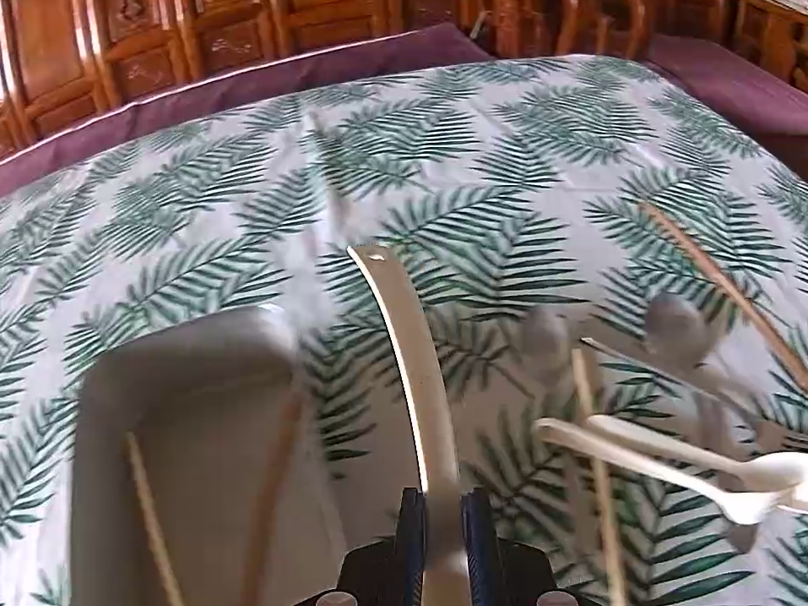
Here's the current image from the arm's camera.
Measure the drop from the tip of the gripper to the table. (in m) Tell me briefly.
The drop is 0.105 meters.
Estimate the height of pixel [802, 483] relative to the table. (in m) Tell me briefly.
It's 0.015 meters up.
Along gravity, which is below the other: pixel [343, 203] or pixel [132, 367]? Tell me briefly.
It's pixel [343, 203].
